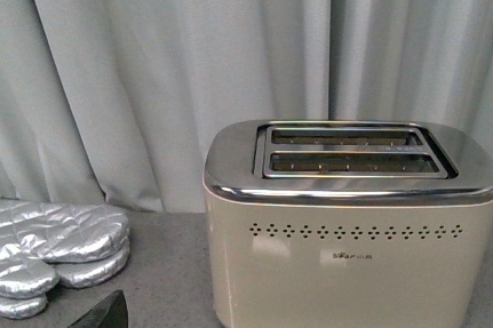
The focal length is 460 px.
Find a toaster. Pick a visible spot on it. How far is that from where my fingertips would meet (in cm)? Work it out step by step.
Where the fingertips would meet: at (304, 303), depth ~ 10.0 cm
Toaster: at (350, 226), depth ~ 35.3 cm
Ahead = object depth - fingertip depth = 35.3 - 10.0 = 25.3 cm
Right of the fingertips ~ 5.6 cm
Down from the fingertips ~ -0.2 cm
Straight-line distance = sqrt(ahead**2 + right**2 + down**2) = sqrt(25.3**2 + 5.6**2 + (-0.2)**2) = 25.9 cm
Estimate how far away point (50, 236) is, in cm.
53.8
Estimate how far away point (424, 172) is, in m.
0.366
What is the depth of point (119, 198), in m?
0.631
